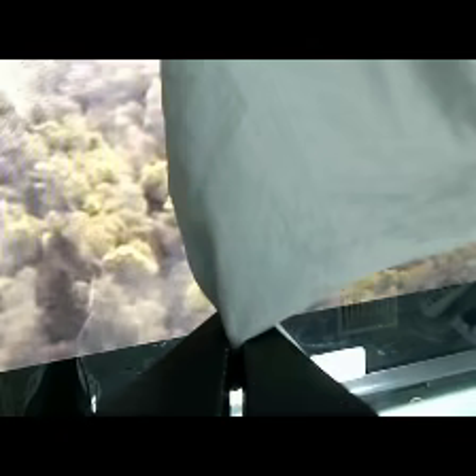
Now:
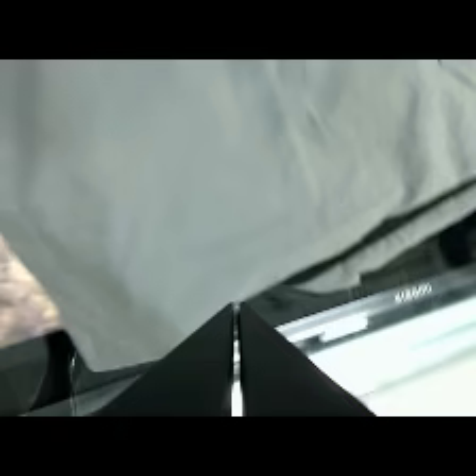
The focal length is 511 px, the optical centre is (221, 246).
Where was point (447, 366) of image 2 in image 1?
out of view
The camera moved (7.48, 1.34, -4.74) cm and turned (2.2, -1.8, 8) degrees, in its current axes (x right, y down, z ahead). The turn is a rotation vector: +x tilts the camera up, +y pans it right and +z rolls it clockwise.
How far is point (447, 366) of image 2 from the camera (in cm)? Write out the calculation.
Match in image 1: out of view, so can't triangulate
Depth ≈ 34.9 cm
